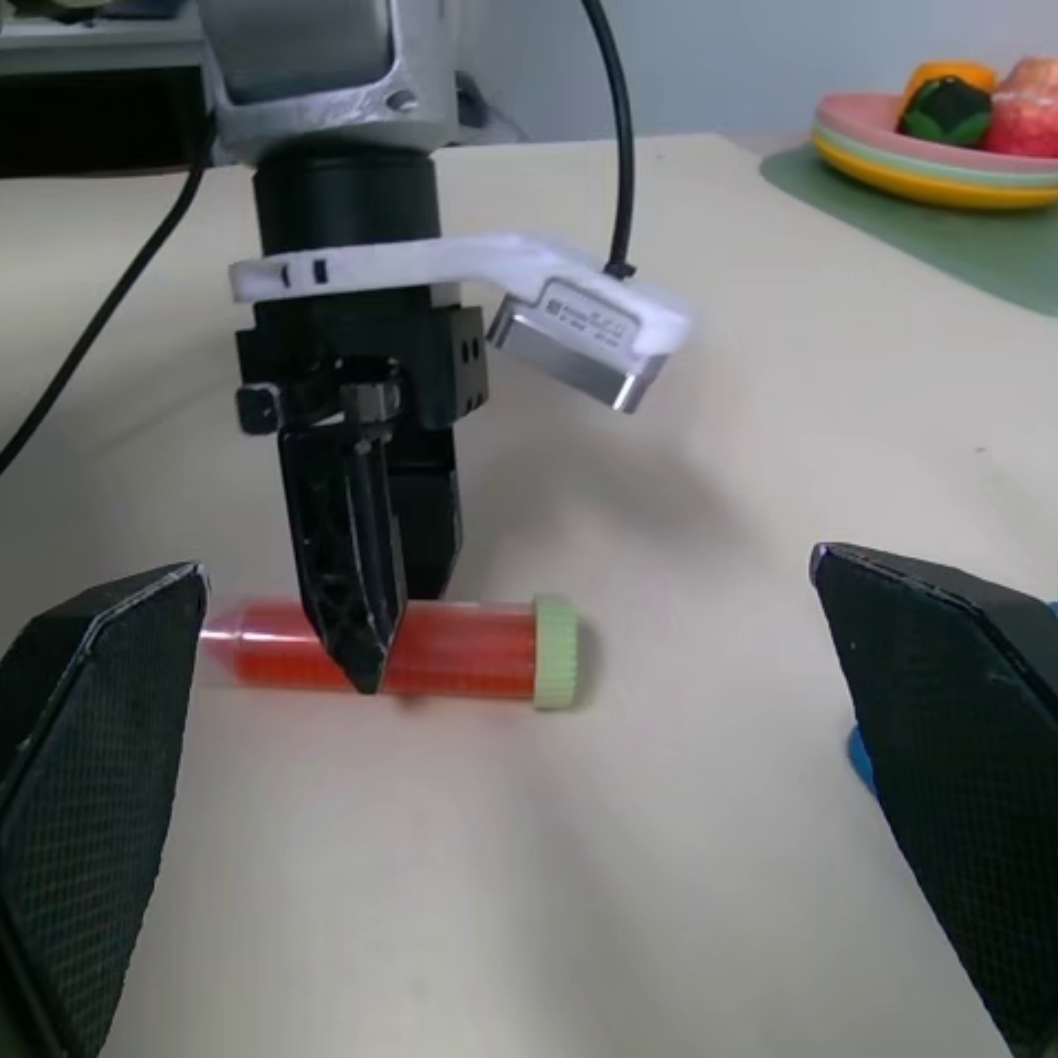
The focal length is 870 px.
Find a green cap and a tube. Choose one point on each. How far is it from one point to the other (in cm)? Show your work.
Green cap: pixel (556, 618), depth ≈ 25.1 cm
Tube: pixel (457, 649), depth ≈ 24.9 cm
Difference in the image plane ≈ 3.0 cm
Depth difference = 25.1 − 24.9 = 0.2 cm
Total distance = √(difference in the image plane² + depth difference²) = √(3.0² + 0.2²) = 3.0 cm
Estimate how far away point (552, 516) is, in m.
0.331
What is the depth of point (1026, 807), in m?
0.066
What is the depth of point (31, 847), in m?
0.060
